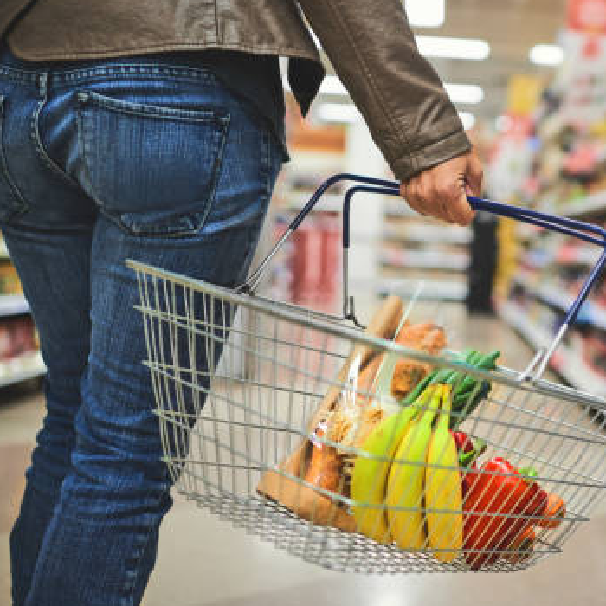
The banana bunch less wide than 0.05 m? No
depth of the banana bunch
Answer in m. 0.887 m
